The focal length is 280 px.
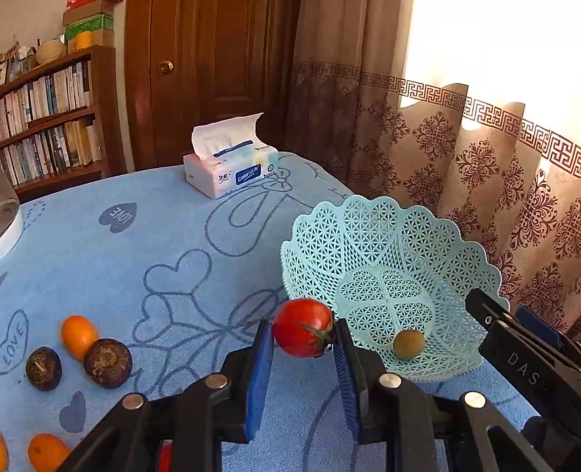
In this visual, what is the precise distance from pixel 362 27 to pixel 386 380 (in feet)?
3.500

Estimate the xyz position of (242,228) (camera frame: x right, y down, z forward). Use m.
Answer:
(-0.058, -0.010, 0.339)

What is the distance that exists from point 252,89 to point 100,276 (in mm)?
1216

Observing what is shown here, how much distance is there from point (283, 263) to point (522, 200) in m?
0.495

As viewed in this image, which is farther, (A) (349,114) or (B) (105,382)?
(A) (349,114)

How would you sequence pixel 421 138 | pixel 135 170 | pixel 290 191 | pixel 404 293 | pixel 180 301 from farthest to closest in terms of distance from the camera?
1. pixel 135 170
2. pixel 421 138
3. pixel 290 191
4. pixel 404 293
5. pixel 180 301

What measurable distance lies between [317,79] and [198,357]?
0.993 meters

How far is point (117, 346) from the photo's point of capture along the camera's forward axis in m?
0.180

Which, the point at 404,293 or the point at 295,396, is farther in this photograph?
the point at 404,293

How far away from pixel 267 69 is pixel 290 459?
1406 millimetres

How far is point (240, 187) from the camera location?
416 mm

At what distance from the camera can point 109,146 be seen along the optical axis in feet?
3.298

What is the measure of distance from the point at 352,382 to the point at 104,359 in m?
0.194

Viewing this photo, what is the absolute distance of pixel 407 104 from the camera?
0.656 meters

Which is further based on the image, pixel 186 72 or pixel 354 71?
pixel 186 72

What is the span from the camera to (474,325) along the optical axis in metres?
0.207

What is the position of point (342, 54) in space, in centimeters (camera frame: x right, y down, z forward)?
(17.5, -64.6, 83.6)

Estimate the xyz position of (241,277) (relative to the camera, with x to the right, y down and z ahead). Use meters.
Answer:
(-0.049, 0.041, 0.276)

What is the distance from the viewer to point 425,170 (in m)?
0.744

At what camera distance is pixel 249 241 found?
321mm

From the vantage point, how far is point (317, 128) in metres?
1.006

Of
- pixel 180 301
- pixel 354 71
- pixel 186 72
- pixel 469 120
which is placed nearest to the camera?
pixel 180 301

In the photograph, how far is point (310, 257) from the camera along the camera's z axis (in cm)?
26.9
